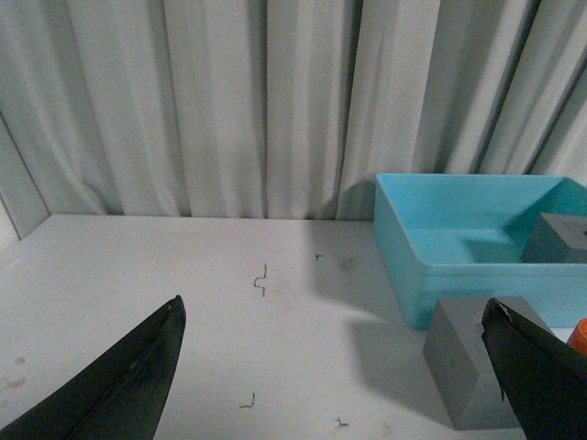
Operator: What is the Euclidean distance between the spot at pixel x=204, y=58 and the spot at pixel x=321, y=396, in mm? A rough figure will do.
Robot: 441 millimeters
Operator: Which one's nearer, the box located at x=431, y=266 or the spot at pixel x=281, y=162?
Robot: The box located at x=431, y=266
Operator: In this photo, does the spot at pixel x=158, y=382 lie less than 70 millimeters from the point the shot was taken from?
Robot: No
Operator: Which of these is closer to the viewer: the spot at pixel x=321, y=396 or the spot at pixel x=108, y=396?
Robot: The spot at pixel x=108, y=396
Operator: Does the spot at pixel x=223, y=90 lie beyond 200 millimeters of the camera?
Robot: Yes
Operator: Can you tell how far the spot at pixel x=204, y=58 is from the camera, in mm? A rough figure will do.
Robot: 490 millimeters
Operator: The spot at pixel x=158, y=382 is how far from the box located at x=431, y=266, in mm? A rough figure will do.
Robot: 334 millimeters
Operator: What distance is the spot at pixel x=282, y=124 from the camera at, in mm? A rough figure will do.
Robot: 539 millimeters
